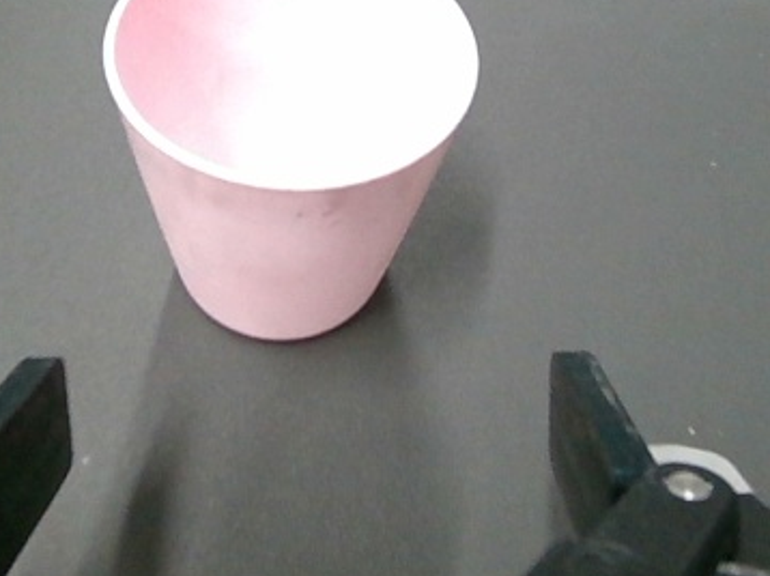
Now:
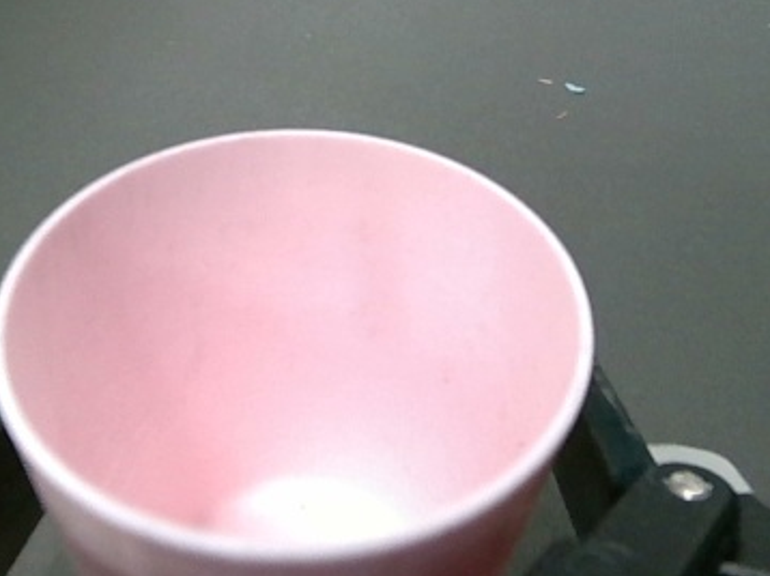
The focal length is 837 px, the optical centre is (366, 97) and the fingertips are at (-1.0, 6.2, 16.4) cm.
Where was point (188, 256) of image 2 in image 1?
[214, 19]
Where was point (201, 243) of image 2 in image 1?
[223, 11]
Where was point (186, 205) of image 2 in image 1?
out of view
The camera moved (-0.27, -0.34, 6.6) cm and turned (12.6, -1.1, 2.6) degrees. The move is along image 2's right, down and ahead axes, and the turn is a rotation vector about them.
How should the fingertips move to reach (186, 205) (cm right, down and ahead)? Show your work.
Match in image 1: out of view, so can't triangulate
Estimated depth ≈ 14.5 cm
Right of the camera = (x - centre x) * depth / focal length = (186 - 366) * 14.5 / 837 = -3.1 cm
Down from the camera = (y - centre y) * depth / focal length = (205 - 97) * 14.5 / 837 = 1.9 cm
Offset = (right, down, depth) - fingertips = (-3.1, 1.9, 14.5) - (-1.0, 6.2, 16.4) = (-2.1, -4.3, -1.9) cm
Between the fingers? no
